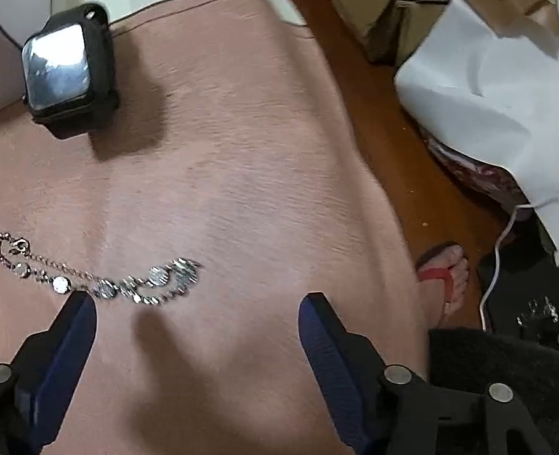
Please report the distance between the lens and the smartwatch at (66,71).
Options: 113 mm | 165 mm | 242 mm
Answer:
113 mm
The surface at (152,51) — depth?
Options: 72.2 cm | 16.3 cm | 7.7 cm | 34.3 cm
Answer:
16.3 cm
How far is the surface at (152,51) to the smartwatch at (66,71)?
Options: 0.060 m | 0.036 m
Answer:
0.060 m
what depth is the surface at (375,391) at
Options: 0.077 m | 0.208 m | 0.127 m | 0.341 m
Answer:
0.077 m
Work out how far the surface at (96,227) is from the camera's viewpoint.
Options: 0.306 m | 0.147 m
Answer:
0.147 m
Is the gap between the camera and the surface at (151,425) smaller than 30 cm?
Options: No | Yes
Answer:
Yes
